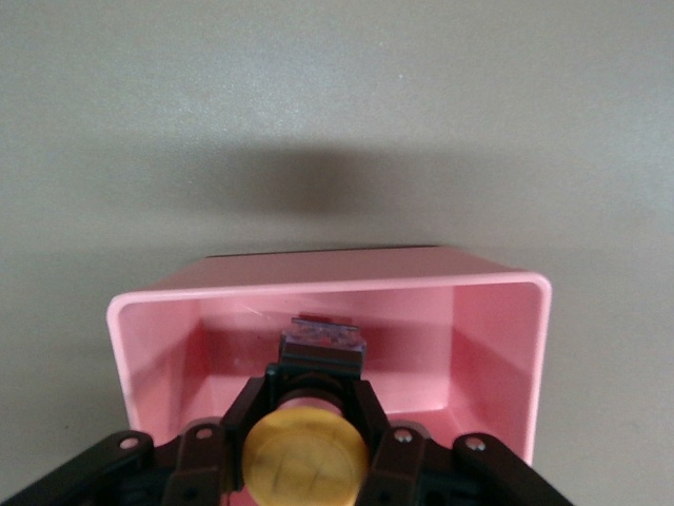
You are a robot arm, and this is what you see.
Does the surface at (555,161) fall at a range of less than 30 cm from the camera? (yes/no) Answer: Yes.
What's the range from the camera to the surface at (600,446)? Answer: 24.4 cm.
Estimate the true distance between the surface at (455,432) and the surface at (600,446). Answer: 10.6 cm.
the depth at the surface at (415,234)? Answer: 20.3 cm.
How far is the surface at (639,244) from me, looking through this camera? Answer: 21.4 cm.
